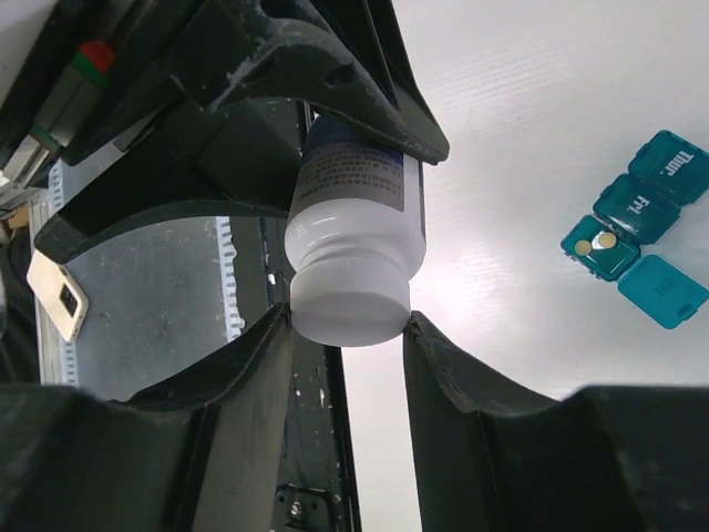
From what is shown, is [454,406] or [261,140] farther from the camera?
[261,140]

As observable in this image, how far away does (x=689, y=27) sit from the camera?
0.833ft

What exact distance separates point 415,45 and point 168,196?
28.3 cm

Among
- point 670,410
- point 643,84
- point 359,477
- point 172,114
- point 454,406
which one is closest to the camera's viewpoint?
point 670,410

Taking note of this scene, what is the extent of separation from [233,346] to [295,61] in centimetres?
6.7

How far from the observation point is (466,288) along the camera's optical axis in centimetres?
32.9

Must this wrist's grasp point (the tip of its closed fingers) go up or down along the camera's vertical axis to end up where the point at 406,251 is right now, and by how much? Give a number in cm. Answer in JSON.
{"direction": "up", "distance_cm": 2.3}

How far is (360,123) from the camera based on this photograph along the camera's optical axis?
0.132 metres

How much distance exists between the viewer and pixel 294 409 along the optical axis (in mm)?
420

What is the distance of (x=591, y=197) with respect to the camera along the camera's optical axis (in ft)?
0.927

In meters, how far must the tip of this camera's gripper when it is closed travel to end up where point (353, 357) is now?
0.243

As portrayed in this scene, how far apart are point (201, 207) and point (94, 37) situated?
0.249 ft

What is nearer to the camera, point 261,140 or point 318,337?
point 318,337

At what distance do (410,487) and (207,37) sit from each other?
36.7 centimetres

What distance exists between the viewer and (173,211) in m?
0.144

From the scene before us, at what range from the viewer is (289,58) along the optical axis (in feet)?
0.285

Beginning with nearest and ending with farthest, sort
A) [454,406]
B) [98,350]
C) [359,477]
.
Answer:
[454,406] < [359,477] < [98,350]

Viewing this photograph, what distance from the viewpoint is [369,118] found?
0.429 ft

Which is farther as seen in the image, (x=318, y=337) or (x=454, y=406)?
(x=318, y=337)

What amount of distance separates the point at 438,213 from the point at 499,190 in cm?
4.9

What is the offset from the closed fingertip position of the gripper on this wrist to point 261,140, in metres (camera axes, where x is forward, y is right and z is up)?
(0.031, -0.036, 0.070)

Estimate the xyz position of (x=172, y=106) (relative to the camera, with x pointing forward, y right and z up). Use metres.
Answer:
(0.149, -0.063, 0.055)

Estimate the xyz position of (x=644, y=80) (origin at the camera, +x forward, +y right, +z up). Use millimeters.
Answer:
(266, 179, 115)

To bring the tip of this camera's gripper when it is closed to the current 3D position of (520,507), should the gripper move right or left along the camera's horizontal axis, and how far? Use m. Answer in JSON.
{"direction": "right", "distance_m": 0.023}

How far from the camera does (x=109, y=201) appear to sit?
4.79 inches

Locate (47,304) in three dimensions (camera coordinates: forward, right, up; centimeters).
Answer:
(66.7, -48.0, -6.0)
